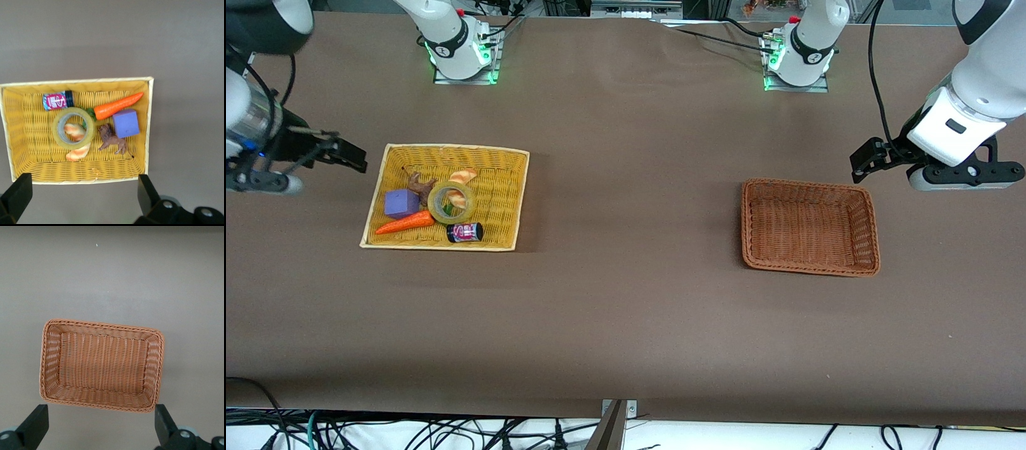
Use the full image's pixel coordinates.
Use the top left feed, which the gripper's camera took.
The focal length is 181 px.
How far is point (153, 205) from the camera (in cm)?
11.1
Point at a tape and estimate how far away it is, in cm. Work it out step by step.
Location: (57, 129)
Edge pixels: (54, 137), (92, 118)
Size in the image = √((92 − 54)² + (137 − 118)²) = 42 px
Physical size ≈ 11.3 cm
Distance from the camera = focal length × physical size ÷ size in the image = 181 × 11.3 ÷ 42 = 48.7 cm
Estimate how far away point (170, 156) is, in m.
0.57
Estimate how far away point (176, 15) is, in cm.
48.0
